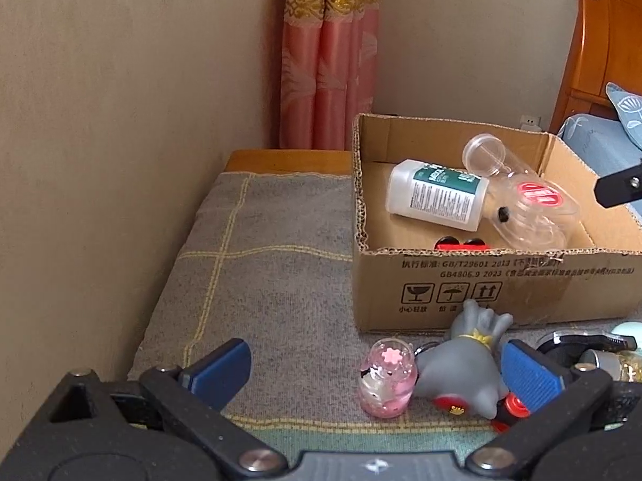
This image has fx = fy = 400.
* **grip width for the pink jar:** 3.2 cm.
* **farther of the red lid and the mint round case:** The red lid.
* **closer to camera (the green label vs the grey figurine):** The grey figurine.
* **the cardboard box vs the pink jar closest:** The pink jar.
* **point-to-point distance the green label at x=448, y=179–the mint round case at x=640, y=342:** 21.0 cm.
